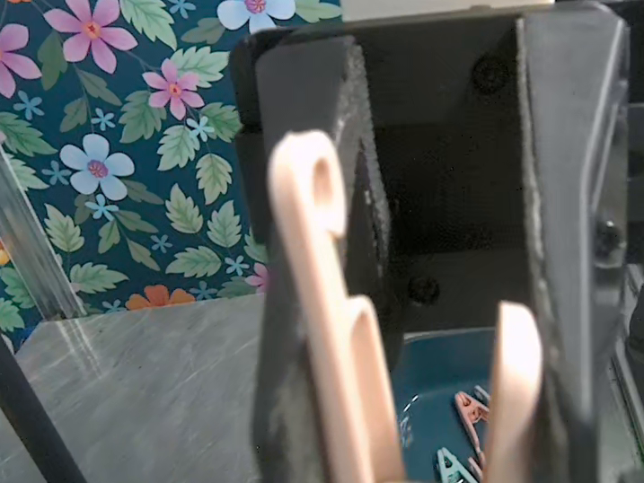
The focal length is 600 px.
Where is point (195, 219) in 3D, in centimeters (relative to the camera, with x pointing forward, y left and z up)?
(84.4, 15.4, 3.2)

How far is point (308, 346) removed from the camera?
0.282ft

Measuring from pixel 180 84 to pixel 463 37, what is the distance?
654mm

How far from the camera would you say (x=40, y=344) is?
899 millimetres

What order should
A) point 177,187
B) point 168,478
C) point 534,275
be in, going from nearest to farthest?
point 534,275, point 168,478, point 177,187

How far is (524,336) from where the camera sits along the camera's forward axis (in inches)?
3.17

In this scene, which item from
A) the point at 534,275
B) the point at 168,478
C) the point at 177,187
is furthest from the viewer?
the point at 177,187

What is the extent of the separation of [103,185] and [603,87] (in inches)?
31.46

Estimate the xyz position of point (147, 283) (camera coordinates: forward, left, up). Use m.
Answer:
(0.917, 0.224, -0.046)

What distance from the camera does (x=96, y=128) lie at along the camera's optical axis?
0.79 metres

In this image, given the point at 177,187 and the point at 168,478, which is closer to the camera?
the point at 168,478

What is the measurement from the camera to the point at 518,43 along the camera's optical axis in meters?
0.11

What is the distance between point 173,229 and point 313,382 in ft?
2.60

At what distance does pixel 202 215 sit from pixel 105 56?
21.5 cm

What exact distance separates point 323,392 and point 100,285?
895 mm

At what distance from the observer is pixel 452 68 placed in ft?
0.41

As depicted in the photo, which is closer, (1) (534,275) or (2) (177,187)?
(1) (534,275)

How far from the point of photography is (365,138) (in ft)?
0.42

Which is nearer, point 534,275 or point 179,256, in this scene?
point 534,275

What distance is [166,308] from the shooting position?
87.7cm

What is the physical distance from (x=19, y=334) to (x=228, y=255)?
0.936ft

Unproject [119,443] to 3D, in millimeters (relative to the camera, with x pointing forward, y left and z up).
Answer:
(726, 197, -190)

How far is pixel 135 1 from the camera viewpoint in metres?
0.69
